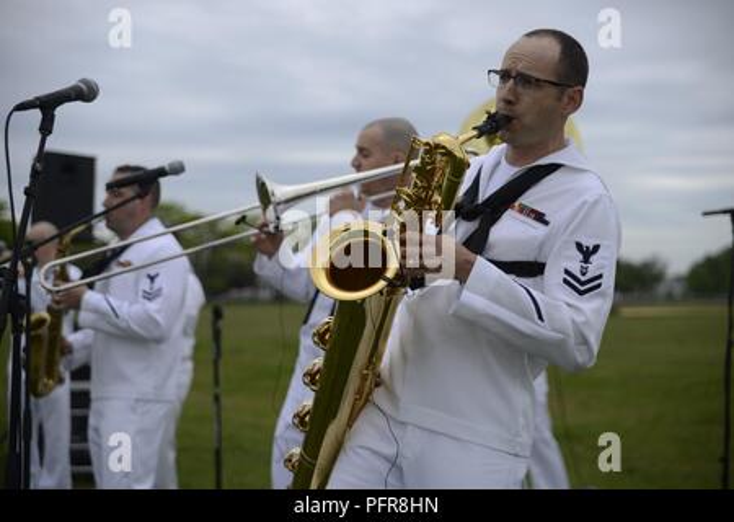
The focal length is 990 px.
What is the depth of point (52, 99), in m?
4.230
